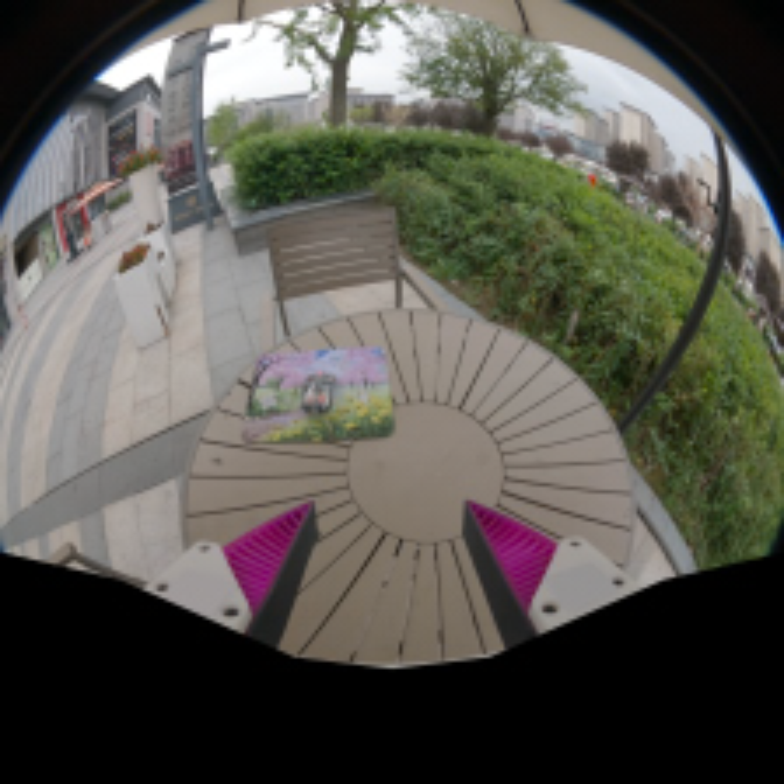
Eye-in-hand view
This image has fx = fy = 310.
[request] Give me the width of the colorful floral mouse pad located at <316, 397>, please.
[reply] ~260 mm
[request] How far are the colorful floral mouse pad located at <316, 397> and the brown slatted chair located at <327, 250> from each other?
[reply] ~730 mm
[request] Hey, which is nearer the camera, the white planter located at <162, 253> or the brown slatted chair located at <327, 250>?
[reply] The brown slatted chair
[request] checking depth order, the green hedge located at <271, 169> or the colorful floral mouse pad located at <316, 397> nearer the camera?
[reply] The colorful floral mouse pad
